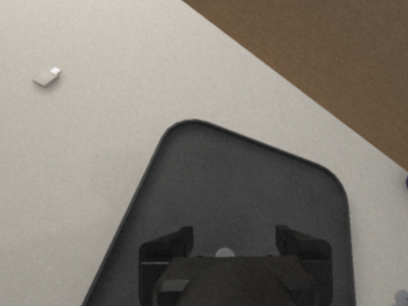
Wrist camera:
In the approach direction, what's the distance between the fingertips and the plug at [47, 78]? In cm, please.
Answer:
6.1
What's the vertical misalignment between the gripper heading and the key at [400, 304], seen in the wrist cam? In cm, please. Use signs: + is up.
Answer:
-10.0
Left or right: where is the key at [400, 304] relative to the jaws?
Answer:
right
